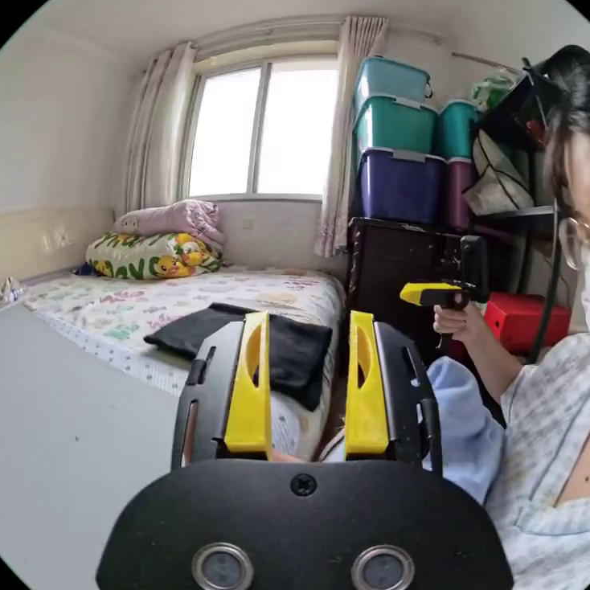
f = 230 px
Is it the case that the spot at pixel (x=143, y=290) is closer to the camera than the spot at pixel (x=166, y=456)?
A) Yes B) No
B) No

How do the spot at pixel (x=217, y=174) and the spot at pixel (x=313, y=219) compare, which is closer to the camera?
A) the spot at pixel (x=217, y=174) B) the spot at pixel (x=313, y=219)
B) the spot at pixel (x=313, y=219)

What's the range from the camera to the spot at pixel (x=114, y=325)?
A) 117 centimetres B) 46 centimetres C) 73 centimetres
C) 73 centimetres

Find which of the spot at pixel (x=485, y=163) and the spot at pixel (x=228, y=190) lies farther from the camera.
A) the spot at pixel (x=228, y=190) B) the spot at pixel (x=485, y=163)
A) the spot at pixel (x=228, y=190)

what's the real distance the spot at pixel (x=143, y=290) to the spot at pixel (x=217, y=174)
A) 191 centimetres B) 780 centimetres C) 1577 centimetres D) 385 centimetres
A) 191 centimetres

